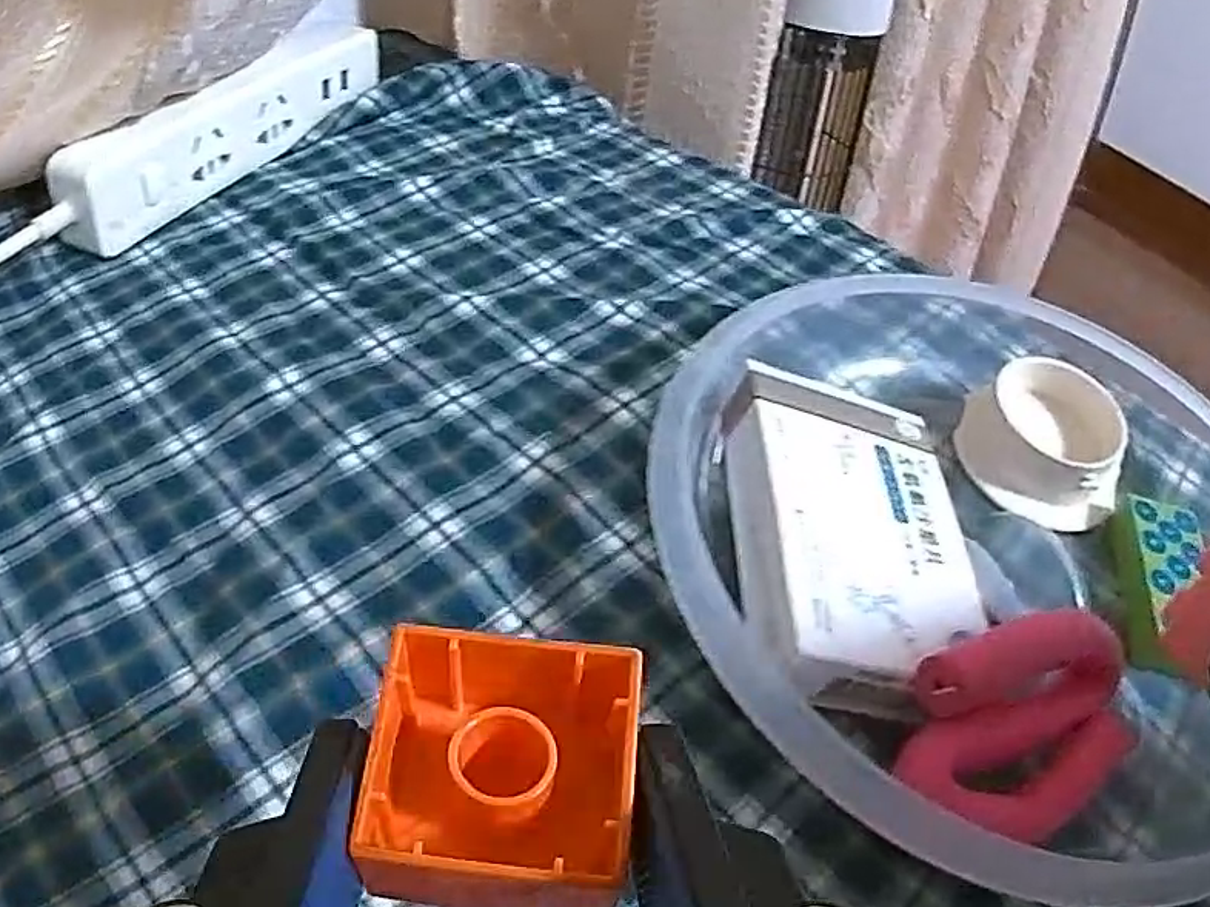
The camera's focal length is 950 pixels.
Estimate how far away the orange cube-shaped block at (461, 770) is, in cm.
11.1
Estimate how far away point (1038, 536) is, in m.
0.265
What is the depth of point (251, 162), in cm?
40.9
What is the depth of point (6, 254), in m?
0.331
